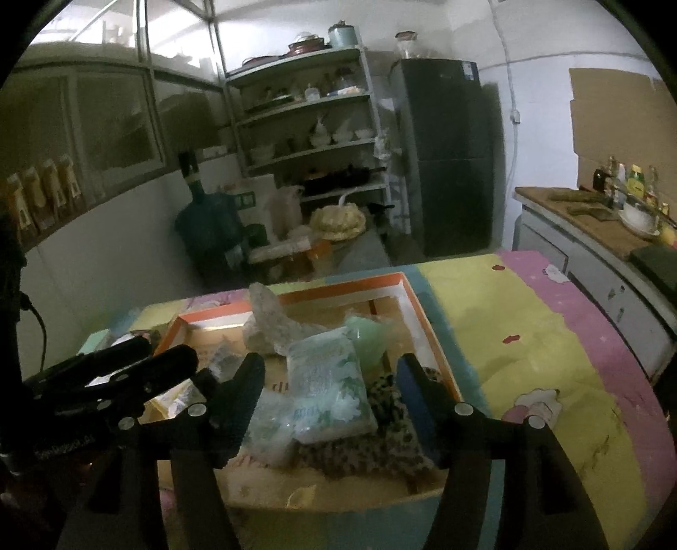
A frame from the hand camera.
1. Need the closer of the spot at x=196, y=226 and the spot at x=324, y=96 to the camera.
[A] the spot at x=196, y=226
[B] the spot at x=324, y=96
A
2. Along the viewing direction, how far away is the spot at x=316, y=306?
[A] 19.4 cm
[B] 30.2 cm
[C] 12.4 cm
B
3. For this image, is the spot at x=183, y=238 less than 120 cm away from the camera?
[A] No
[B] Yes
B
4. I'd like the distance from the camera to the spot at x=324, y=510.
[A] 2.6 cm
[B] 5.7 cm
[C] 12.5 cm
C
5. Any idea how far the spot at x=316, y=306 is from the spot at x=324, y=510?
[A] 21.7 cm
[B] 33.0 cm
A
